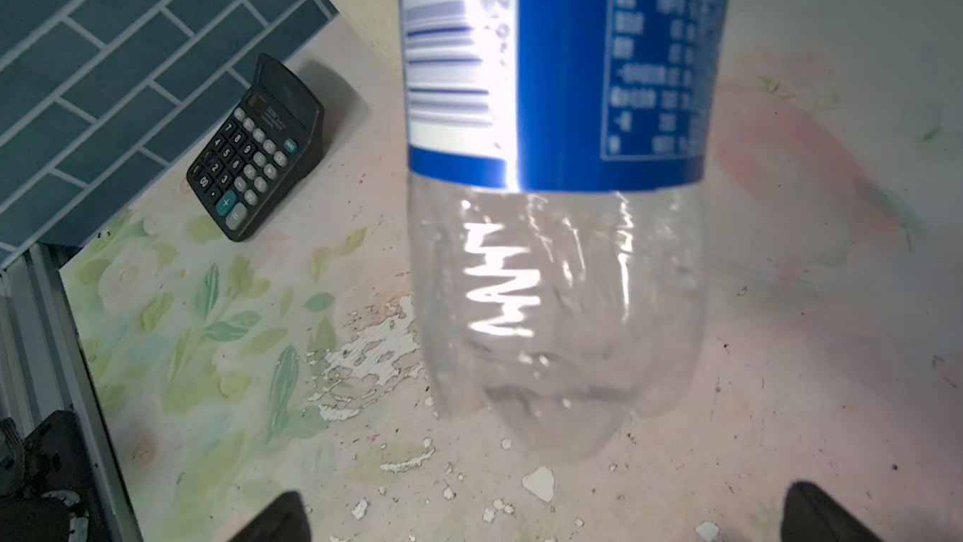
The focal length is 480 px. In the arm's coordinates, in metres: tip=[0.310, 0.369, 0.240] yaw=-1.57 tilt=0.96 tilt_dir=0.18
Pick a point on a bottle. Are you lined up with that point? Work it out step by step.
Bottle: pixel (555, 123)
Going straight down, the gripper lands at: (627, 503)
Offset right in the picture ≈ 0.016 m (measured in the arm's xy plane; from this camera angle, the point appears left of the landing spot)
Offset up in the picture ≈ 0.048 m
Picture right, in the arm's axes = (cos(yaw), sin(yaw)) = (cos(-1.57), sin(-1.57)) = (0.001, -1.000)
Picture up, in the arm's axes = (-sin(yaw), cos(yaw)) = (1.000, 0.001)
Move = offset right · picture right + offset up · picture up = 0.016 · (0.001, -1.000) + 0.048 · (1.000, 0.001) = (0.048, -0.016) m
Goal = tip + move = (0.310, 0.369) + (0.048, -0.016) = (0.358, 0.353) m
Length of the move = √(0.048² + (-0.016)²) = 0.051 m
Lined up (within 0.02 m)? 0.051 ≥ 0.02, so no
